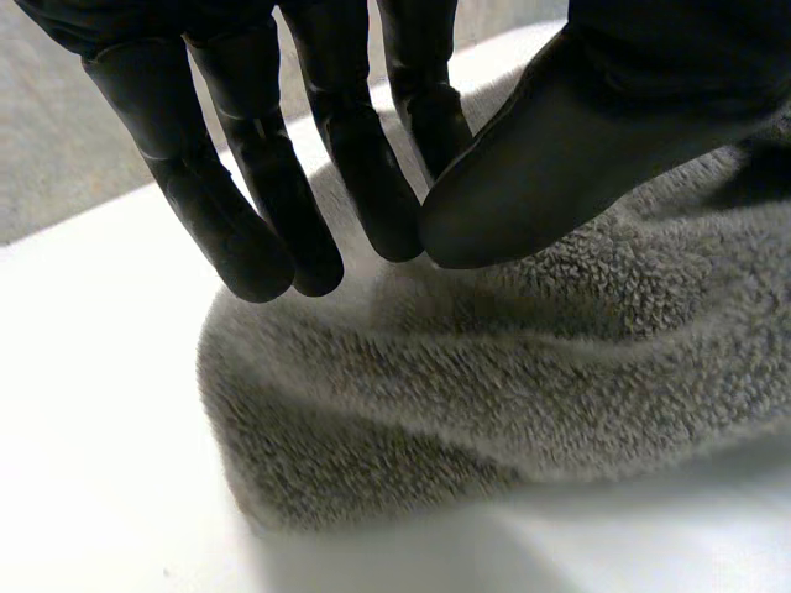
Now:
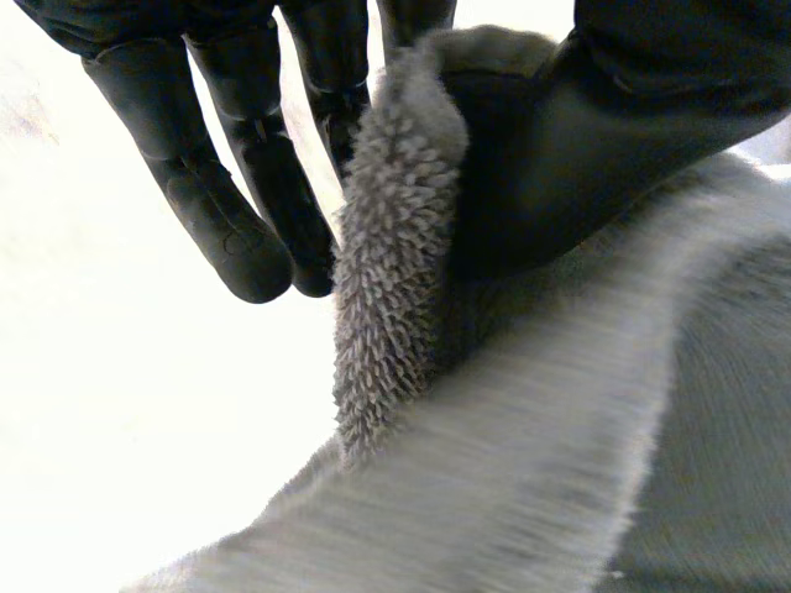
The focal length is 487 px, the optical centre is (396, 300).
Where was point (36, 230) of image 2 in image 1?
out of view
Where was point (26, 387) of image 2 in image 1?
out of view
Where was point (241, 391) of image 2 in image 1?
[49, 235]
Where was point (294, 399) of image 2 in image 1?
[105, 236]
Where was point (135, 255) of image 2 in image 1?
out of view
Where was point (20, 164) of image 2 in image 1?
out of view
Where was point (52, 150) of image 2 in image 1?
out of view
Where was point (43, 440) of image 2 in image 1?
out of view
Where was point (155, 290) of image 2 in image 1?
out of view
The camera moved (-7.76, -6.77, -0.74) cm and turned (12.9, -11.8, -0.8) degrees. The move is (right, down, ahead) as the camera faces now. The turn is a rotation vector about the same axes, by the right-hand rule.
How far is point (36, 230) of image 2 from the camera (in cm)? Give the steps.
In image 1: out of view, so can't triangulate
Depth ≈ 58.2 cm
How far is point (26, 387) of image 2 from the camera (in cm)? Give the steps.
In image 1: out of view, so can't triangulate
Depth ≈ 60.1 cm
